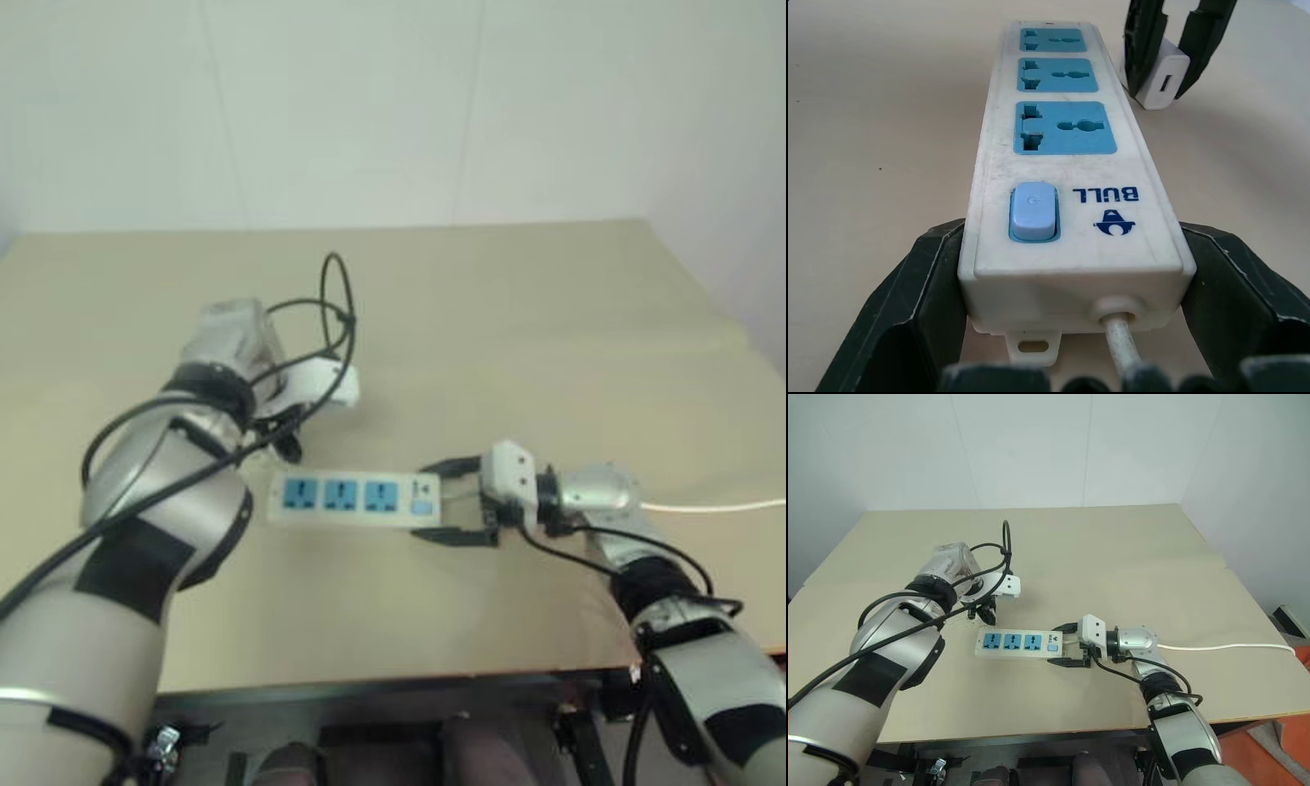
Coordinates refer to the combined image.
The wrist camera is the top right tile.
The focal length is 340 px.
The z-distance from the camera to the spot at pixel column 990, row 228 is 7.8cm.
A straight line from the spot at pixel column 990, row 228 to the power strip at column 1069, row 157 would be 3.4cm long.
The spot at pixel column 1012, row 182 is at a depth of 9.0cm.
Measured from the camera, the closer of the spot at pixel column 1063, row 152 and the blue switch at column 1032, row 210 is the blue switch at column 1032, row 210.
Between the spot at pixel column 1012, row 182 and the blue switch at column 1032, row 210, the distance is 1.6cm.
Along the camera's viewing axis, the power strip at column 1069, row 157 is 9.9cm out.
